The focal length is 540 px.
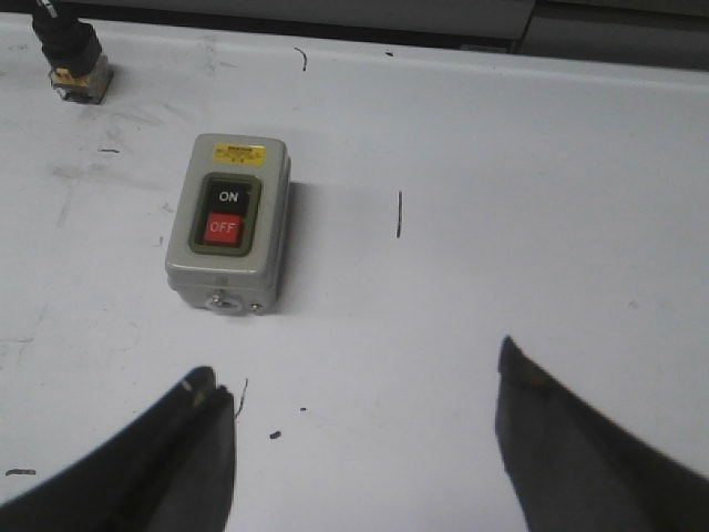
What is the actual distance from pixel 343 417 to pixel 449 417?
0.059 m

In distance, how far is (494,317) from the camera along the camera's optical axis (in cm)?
33.9

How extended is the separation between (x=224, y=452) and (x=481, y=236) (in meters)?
0.285

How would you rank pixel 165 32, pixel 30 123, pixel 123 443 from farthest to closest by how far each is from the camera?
pixel 165 32 > pixel 30 123 > pixel 123 443

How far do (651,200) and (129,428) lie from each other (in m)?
0.395

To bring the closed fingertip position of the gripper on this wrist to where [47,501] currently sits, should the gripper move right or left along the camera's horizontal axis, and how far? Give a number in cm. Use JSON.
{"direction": "left", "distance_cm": 4.1}

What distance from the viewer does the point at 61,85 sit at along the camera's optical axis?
392 millimetres

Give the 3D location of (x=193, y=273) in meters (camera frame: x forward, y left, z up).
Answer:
(0.291, 0.084, -0.011)

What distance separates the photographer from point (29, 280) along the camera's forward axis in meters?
0.335

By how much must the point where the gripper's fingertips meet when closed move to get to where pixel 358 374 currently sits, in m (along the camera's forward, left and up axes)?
(0.200, -0.001, -0.038)

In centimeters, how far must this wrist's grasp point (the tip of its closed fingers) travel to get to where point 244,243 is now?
19.1

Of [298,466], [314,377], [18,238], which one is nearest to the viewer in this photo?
[298,466]

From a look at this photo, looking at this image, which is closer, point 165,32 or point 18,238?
point 18,238

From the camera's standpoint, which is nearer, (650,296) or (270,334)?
(270,334)

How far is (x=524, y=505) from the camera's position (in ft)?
0.333

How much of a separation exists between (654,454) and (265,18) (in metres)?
0.454

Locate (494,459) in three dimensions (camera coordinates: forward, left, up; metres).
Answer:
(0.297, -0.078, -0.112)

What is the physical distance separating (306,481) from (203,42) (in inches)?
13.50

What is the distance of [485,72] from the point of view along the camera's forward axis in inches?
17.44

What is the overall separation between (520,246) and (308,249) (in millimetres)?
141

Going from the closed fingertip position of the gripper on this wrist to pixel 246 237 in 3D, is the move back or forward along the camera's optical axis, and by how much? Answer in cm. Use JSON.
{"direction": "forward", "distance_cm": 17.9}

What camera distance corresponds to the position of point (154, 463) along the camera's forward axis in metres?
0.078

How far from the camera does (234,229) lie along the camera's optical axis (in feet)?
0.974

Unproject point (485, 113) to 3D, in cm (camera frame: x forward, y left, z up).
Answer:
(42.1, -10.4, 10.7)

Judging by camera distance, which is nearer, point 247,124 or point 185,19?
point 247,124

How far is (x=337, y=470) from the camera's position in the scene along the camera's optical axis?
0.290m

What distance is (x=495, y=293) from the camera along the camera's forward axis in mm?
347
